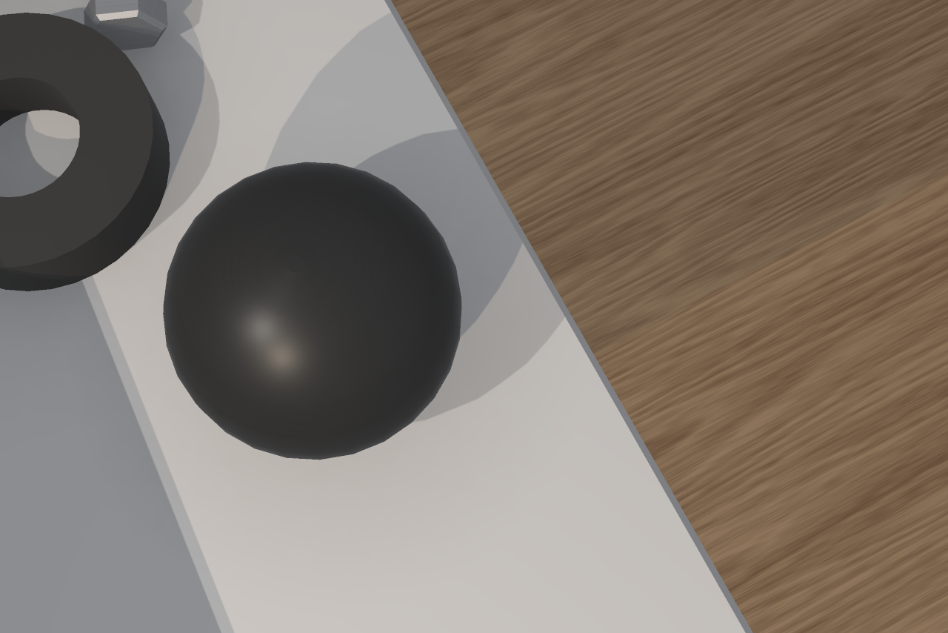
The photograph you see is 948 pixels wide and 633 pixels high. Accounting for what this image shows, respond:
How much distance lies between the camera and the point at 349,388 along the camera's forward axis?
273 millimetres

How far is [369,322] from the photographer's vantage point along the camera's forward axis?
0.270m

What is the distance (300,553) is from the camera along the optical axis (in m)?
0.318

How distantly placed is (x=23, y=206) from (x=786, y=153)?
3.632ft

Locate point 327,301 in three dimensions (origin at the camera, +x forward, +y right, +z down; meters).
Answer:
(0.267, -0.029, -0.003)

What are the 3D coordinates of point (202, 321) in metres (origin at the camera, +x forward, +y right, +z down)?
(0.273, -0.056, 0.001)

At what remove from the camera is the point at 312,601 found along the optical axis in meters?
0.315

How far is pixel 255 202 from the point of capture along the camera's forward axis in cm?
27.7

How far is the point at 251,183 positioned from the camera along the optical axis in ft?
0.934

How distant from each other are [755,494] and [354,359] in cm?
102.4

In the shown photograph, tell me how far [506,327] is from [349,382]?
0.071 m

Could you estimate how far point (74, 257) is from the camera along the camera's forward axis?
32.3 centimetres

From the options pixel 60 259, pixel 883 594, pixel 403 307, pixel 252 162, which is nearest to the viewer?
pixel 403 307

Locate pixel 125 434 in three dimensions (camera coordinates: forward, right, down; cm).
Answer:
(32.6, -8.6, 2.9)

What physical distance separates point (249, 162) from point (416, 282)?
0.089 m

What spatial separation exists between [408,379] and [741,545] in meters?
1.002

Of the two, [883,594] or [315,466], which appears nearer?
[315,466]

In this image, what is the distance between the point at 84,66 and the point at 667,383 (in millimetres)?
987

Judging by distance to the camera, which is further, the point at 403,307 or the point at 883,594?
the point at 883,594

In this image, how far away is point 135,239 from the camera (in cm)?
33.8

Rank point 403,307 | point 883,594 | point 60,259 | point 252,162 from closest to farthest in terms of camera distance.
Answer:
point 403,307 < point 60,259 < point 252,162 < point 883,594

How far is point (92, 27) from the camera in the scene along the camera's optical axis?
0.341 meters
